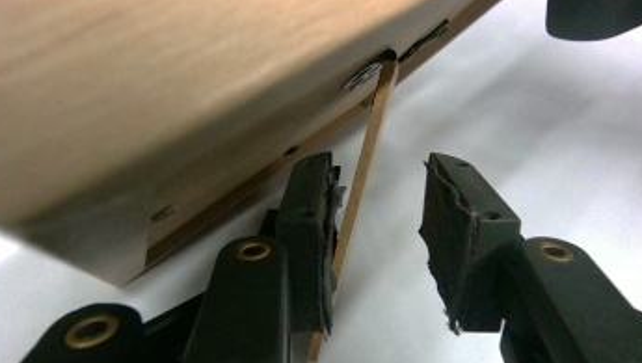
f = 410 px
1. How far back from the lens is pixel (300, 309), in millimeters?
72 mm
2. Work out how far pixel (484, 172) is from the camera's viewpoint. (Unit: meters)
0.17 m
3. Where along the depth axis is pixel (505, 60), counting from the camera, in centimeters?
21 cm
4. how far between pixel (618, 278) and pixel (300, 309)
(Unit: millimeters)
142 mm
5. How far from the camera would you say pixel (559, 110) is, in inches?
8 in
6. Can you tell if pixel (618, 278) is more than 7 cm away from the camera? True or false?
True
